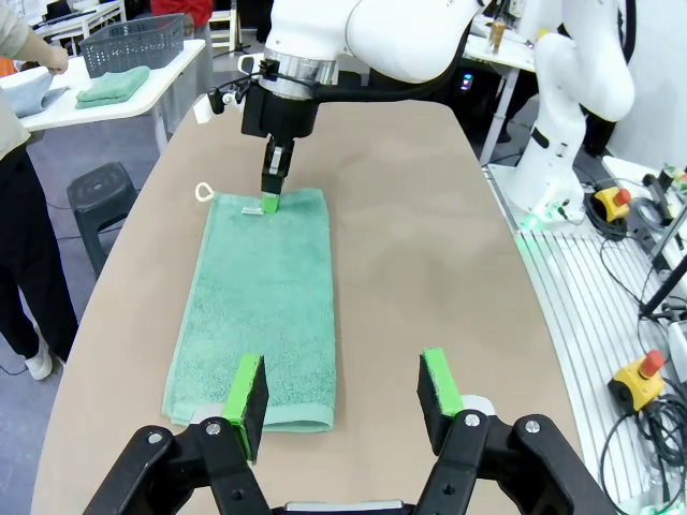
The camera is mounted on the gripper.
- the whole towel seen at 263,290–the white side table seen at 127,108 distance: 0.681 m.
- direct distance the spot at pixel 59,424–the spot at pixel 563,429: 0.564 m.
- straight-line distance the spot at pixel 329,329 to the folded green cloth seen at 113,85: 0.864 m.
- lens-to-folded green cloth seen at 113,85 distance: 0.803 m.
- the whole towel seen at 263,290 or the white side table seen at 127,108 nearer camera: The whole towel.
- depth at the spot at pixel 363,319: 0.453 m.
